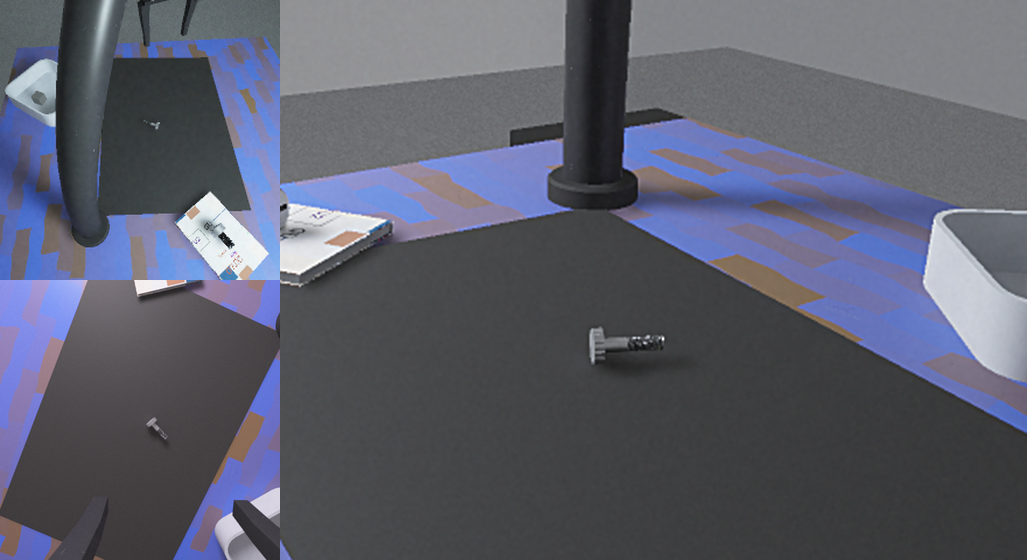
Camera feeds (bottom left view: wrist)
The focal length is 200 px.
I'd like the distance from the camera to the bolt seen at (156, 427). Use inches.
Along the camera's viewing axis, the bolt seen at (156, 427) is 16.2 in out.
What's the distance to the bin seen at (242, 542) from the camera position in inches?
The z-distance from the camera to the bin seen at (242, 542) is 17.7 in.
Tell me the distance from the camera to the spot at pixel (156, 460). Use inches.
The camera is separated from the spot at pixel (156, 460) by 17.2 in.
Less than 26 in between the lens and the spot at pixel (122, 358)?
Yep
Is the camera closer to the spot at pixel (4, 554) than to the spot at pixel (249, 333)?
Nope
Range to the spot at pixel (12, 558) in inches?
The camera's distance to the spot at pixel (12, 558) comes out to 18.5 in.
